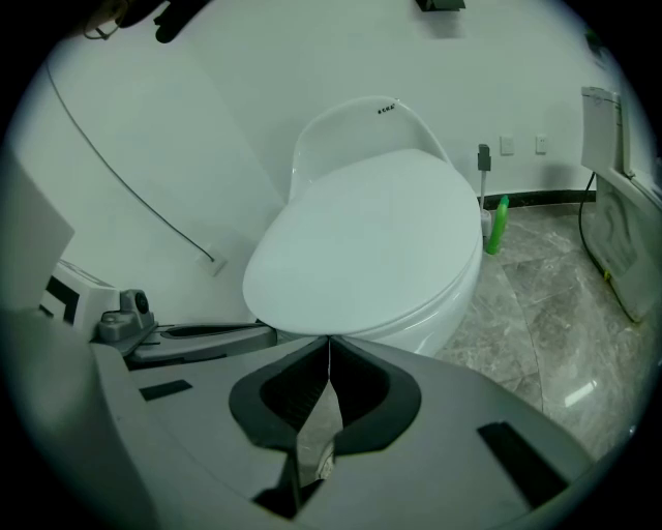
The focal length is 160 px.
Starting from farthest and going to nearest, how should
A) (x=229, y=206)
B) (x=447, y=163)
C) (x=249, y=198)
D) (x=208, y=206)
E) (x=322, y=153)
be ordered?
1. (x=249, y=198)
2. (x=229, y=206)
3. (x=208, y=206)
4. (x=322, y=153)
5. (x=447, y=163)

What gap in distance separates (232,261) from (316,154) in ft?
1.728

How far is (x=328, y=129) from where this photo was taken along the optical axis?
374 millimetres

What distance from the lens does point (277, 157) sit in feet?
2.410

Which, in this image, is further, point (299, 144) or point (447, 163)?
point (299, 144)

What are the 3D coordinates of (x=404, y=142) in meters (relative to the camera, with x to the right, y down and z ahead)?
(0.186, -0.307, 0.321)

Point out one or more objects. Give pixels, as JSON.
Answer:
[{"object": "green bottle", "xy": [500, 224]}, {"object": "lid", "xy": [367, 239]}]

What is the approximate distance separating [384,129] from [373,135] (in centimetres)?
3.1

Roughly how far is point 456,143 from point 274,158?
91.3 cm

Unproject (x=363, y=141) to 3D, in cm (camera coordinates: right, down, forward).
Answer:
(8.6, -33.2, 36.2)

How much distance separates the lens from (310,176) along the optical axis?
0.435 meters

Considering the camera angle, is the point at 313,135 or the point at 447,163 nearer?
the point at 447,163

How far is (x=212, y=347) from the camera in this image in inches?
3.04

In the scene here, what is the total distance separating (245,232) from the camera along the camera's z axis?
2.209 ft

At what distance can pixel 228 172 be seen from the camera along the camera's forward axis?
1.946 ft

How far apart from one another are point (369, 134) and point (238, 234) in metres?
0.639

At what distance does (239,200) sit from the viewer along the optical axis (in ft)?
2.134

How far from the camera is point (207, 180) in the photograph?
1.657 ft
